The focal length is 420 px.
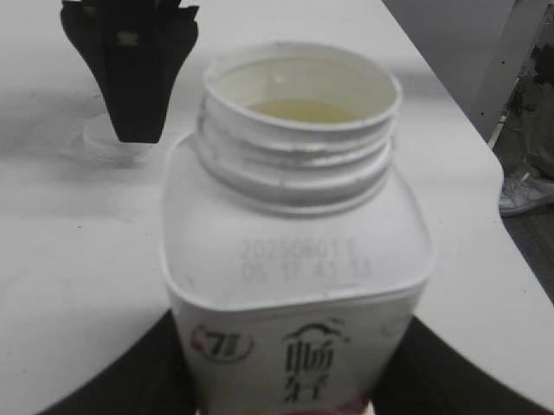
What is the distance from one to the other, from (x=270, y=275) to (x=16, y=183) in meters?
0.219

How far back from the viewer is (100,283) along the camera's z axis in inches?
7.51

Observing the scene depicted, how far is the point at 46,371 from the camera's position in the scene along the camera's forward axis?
0.521ft

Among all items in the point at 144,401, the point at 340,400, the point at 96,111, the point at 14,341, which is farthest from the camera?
the point at 96,111

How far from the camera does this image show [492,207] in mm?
252

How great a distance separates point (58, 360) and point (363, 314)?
136 millimetres

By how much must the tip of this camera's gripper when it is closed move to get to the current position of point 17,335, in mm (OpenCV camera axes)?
(-105, 21, 49)

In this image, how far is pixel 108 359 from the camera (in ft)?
0.537

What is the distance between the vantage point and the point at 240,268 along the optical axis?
7.1cm

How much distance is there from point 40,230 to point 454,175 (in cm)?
23.7

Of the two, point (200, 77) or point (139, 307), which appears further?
point (200, 77)

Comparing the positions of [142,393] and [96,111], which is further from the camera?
[96,111]

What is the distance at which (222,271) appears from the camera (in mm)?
70

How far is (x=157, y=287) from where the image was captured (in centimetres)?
19.0

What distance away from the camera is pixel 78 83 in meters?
0.321

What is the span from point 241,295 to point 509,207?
4.444ft

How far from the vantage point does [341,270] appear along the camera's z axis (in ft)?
0.243

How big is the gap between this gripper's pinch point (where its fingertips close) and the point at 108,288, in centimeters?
10.4

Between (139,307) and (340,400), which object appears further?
(139,307)

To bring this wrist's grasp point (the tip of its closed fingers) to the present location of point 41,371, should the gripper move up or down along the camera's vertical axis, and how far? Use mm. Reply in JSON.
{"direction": "down", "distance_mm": 30}

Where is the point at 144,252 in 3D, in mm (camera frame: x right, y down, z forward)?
(-64, 29, 205)

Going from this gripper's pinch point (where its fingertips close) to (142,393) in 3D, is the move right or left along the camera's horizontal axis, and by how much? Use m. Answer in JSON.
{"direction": "left", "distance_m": 0.025}

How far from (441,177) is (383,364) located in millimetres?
201

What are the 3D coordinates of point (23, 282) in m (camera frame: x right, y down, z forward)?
(-0.111, 0.039, 0.188)

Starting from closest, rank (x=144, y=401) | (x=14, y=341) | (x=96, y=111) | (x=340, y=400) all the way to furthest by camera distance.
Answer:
(x=144, y=401)
(x=340, y=400)
(x=14, y=341)
(x=96, y=111)

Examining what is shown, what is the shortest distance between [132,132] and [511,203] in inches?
49.72

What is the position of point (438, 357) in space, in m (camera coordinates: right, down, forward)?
(0.031, 0.031, 0.082)
